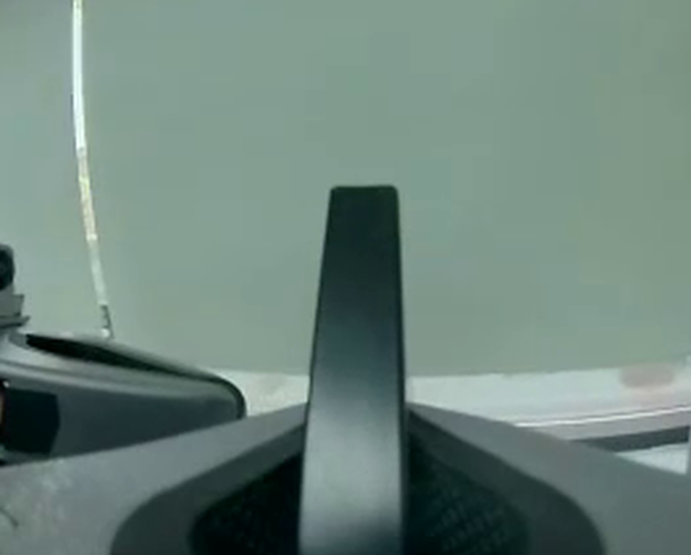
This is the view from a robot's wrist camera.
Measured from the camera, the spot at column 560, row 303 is 0.756m away.
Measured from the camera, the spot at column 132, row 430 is 0.119m away.
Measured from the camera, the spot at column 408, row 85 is 0.749m away.
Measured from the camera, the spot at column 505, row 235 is 0.761m away.
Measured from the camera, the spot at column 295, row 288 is 0.947m away.
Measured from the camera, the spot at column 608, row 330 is 0.733m away.
